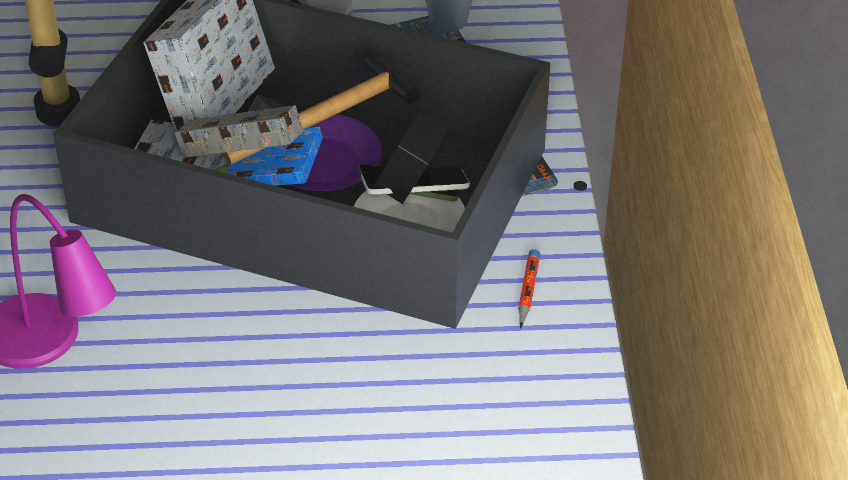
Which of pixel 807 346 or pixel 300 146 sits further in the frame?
pixel 300 146

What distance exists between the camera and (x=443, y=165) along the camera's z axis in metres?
2.687

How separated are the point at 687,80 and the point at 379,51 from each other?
1.777ft

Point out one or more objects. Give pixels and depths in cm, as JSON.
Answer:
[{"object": "box", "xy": [209, 58], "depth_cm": 258.5}]

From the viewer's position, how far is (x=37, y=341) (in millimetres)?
2404

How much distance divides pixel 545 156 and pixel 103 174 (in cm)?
66.9

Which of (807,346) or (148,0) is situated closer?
(807,346)

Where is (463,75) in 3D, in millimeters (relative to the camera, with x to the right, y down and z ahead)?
(59, -246, 2661)

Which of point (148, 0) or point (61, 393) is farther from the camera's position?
point (148, 0)

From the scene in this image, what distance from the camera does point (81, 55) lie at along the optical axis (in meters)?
2.880

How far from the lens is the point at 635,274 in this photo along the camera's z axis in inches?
138.05

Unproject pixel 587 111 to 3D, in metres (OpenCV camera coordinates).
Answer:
(0.391, -0.307, 4.251)

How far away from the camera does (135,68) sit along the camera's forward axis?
104.44 inches

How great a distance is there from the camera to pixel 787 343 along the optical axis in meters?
2.285

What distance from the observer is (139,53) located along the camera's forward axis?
2653 mm

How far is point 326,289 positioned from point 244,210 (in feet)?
0.534

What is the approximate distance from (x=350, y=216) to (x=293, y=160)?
6.38 inches

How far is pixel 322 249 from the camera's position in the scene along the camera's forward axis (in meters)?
2.438
